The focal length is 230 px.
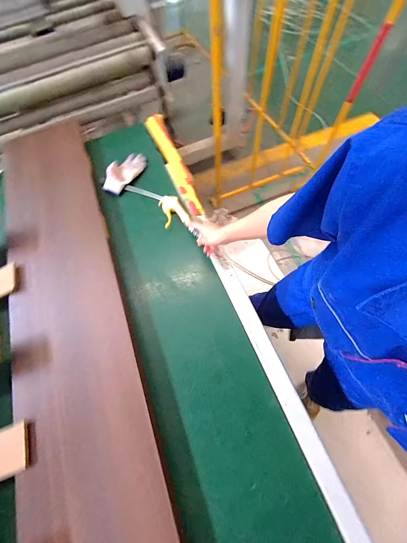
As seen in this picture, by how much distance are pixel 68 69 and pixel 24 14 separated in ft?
0.733

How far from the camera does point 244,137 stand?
6.208 ft

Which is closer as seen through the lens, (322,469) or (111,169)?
(322,469)

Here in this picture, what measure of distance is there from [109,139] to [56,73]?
45.1 cm

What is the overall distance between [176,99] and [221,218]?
761mm

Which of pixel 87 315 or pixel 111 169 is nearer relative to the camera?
pixel 87 315

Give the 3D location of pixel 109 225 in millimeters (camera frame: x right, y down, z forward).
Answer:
(-306, -149, 757)

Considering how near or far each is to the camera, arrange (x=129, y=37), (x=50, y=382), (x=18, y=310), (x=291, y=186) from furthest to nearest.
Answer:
(x=291, y=186) → (x=129, y=37) → (x=18, y=310) → (x=50, y=382)

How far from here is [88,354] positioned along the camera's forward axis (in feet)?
1.894

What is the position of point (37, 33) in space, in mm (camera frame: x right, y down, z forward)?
(-726, -1036, 1019)

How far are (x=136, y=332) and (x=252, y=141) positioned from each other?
1888 mm

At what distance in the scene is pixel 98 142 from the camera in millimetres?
966

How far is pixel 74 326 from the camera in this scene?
0.620 metres

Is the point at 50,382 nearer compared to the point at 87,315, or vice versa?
the point at 50,382

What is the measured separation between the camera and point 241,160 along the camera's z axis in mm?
1923

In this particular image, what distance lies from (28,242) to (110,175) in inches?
13.20

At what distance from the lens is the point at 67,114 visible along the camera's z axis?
1128 mm

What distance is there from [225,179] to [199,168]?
0.266 meters

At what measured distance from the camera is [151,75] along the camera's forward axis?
1.084 metres

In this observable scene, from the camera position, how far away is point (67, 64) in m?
1.027

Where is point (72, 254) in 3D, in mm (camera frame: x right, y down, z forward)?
(-401, -53, 717)

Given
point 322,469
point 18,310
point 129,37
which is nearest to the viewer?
point 322,469

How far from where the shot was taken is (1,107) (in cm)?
106.4
